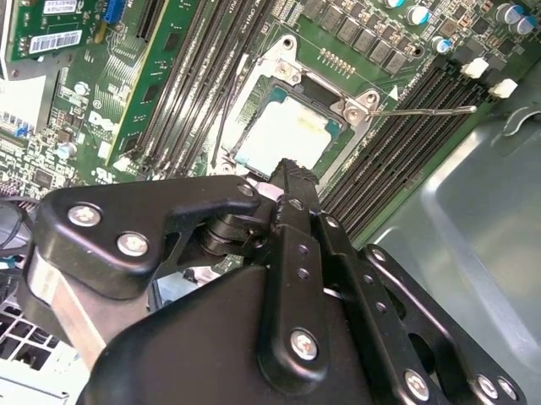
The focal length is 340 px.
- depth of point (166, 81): 7 inches
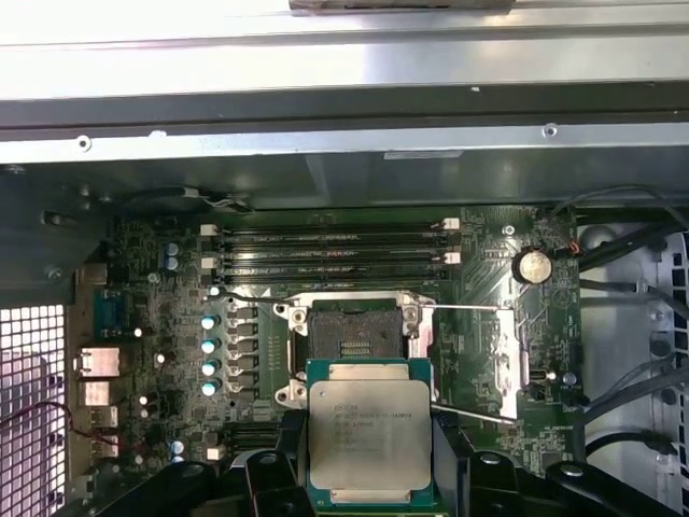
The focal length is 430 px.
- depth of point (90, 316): 10 inches
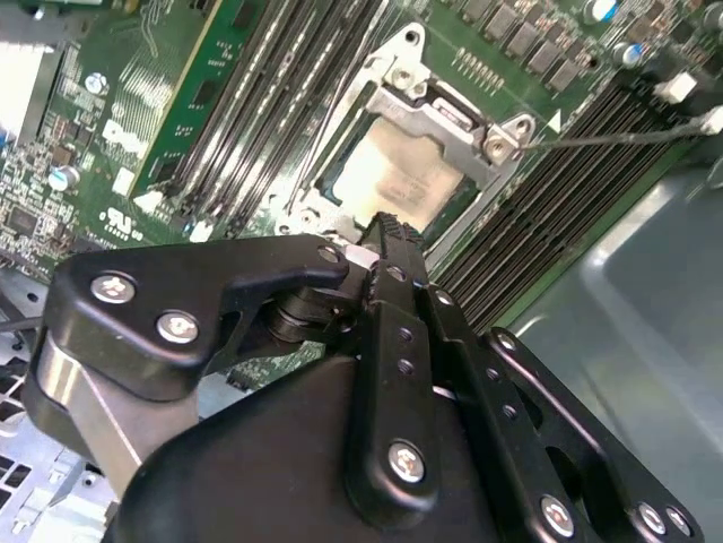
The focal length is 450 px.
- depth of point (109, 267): 3 inches
